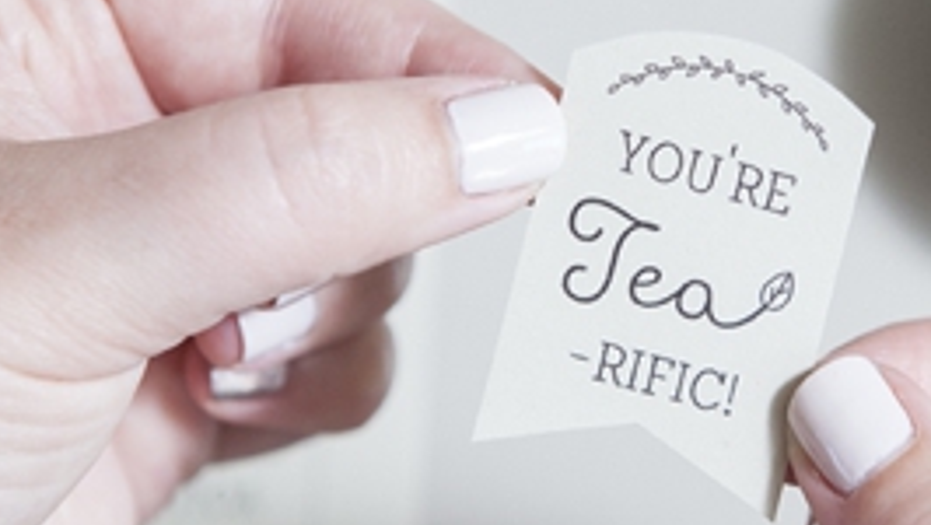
Is the width of the white paper tag @ (680, 253) above 2 in? Reply YES or NO.
Answer: NO.
camera to the white paper tag @ (680, 253) distance pls
In inches, please. Round it. Digits only.
Answer: 9
